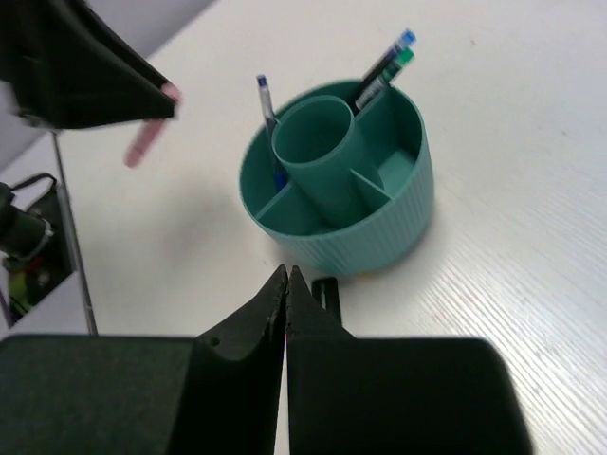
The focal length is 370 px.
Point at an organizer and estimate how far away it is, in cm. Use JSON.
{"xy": [353, 209], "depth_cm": 29.8}
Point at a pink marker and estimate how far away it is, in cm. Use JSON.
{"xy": [150, 130], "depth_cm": 31.1}
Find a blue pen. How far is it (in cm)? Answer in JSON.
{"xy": [266, 109], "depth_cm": 32.3}
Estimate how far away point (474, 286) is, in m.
0.286
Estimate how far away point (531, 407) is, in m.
0.238
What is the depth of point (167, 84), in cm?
29.7
